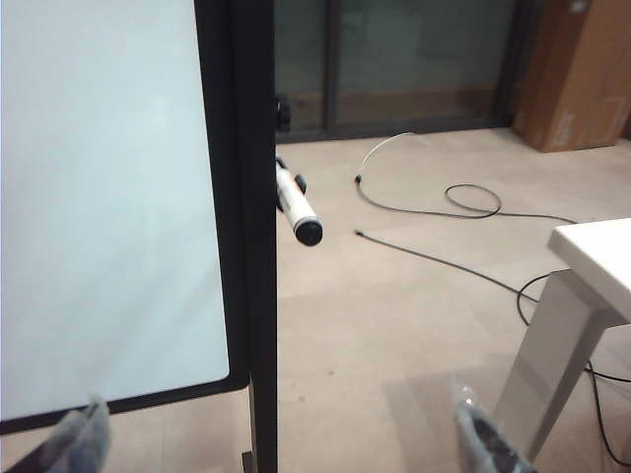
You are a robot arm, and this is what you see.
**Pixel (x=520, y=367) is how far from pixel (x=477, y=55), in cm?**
Around 240.2 cm

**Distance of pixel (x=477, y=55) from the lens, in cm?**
Around 251.6 cm

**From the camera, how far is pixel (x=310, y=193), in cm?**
Around 204.3 cm

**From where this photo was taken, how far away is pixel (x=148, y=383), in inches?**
Around 13.5 in

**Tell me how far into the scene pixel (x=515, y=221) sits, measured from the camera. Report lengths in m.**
Around 1.911 m

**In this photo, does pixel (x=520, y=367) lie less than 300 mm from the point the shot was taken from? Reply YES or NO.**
NO

